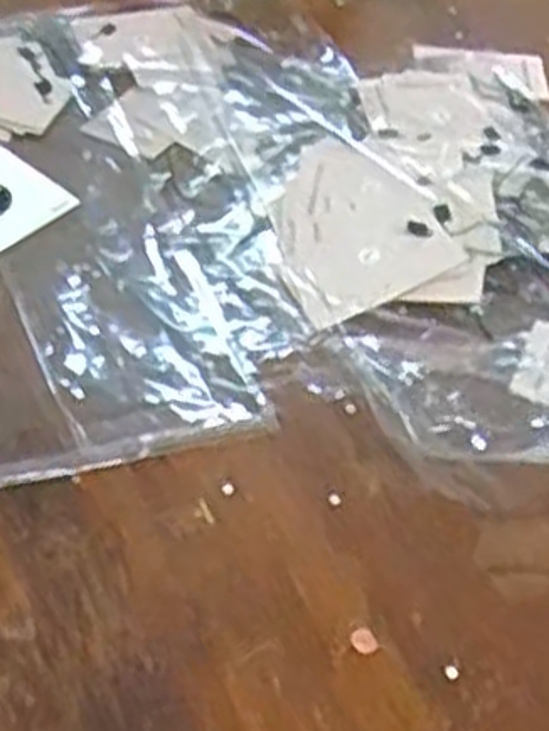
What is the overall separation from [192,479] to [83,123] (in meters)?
0.254

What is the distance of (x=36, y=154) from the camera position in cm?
63.3

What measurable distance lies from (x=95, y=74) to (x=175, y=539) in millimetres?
326

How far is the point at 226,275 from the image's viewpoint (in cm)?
57.7

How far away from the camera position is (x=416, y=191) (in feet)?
1.950

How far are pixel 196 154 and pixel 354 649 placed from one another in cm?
30.4

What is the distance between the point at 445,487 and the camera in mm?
497

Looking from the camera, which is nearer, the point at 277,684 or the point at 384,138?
the point at 277,684

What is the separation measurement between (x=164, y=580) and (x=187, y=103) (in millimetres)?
310

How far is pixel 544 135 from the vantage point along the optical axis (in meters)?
0.662

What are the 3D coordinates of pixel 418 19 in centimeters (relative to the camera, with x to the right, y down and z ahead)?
(9.2, -22.3, 76.1)

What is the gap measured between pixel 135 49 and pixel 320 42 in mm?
118

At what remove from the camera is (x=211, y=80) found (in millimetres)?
681

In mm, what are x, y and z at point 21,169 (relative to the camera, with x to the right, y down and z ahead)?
(-134, -104, 616)

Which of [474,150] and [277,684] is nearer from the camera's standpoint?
[277,684]

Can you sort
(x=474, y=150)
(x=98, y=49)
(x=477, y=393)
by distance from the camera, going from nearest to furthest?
(x=477, y=393) < (x=474, y=150) < (x=98, y=49)

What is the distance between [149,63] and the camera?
27.14 inches

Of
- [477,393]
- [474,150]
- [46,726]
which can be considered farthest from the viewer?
[474,150]

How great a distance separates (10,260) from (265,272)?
128 millimetres

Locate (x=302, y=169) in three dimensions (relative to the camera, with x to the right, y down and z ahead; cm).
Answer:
(1.5, -10.4, 62.8)

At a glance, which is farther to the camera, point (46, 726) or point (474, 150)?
point (474, 150)

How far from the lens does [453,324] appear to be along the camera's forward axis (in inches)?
22.15

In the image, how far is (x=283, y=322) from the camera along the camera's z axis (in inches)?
21.65
